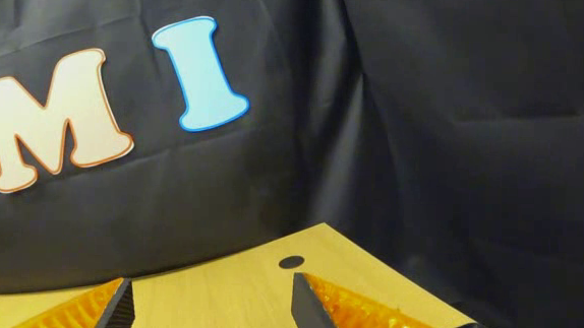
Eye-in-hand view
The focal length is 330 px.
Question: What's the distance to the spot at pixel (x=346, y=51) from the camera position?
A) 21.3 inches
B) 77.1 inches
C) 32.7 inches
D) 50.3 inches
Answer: C

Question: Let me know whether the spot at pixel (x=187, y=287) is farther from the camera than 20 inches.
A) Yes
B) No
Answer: A

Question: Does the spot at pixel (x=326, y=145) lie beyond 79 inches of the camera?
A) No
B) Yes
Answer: A

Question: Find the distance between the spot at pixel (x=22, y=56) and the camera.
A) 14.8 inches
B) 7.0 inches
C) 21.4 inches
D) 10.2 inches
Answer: C

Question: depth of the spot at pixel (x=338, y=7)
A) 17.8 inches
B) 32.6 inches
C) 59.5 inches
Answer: B

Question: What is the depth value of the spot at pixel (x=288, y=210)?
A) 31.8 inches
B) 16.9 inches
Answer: A

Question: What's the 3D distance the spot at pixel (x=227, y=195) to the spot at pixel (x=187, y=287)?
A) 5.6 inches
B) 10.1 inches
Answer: B

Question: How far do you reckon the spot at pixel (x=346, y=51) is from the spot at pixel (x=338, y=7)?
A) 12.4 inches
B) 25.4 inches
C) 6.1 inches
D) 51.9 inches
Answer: C

